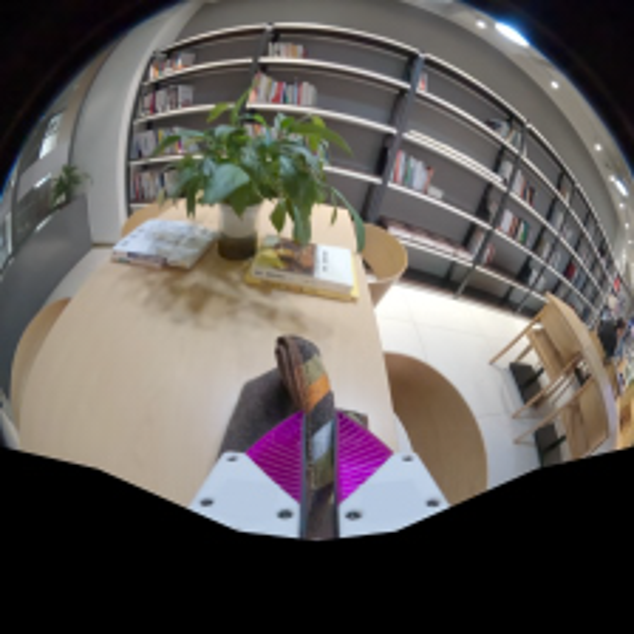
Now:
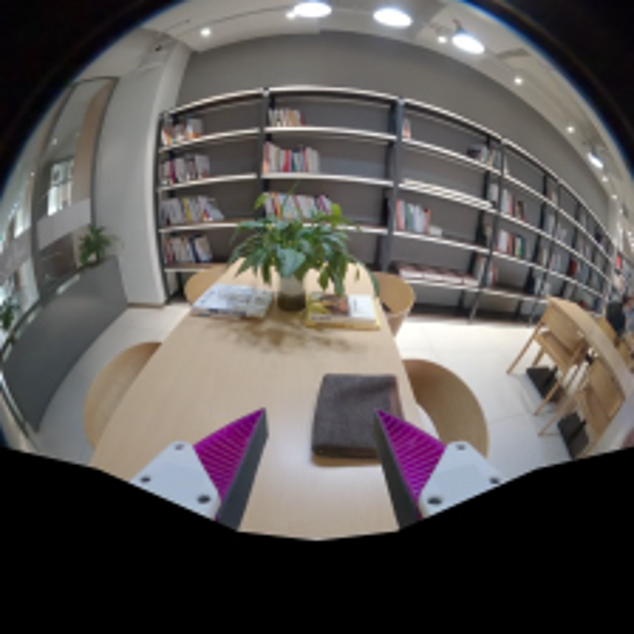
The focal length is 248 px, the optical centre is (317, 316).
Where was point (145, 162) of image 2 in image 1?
[127, 96]
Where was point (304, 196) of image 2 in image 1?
hidden
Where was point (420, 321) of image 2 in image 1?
[402, 286]
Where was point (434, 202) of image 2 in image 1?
[439, 162]
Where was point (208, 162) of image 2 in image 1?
[191, 93]
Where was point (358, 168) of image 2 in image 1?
[359, 110]
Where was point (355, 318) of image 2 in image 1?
[321, 280]
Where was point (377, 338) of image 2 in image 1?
[351, 314]
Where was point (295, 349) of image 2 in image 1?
[220, 322]
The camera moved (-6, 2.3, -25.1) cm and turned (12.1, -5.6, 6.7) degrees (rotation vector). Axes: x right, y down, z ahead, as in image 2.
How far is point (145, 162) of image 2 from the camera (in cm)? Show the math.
Same point in image 1: (127, 96)
Lens distortion: too large to triangulate
Estimated depth: about 148.1 cm
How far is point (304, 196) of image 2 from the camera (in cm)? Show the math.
Same point in image 1: hidden, so can't triangulate
Estimated depth: about 195.9 cm
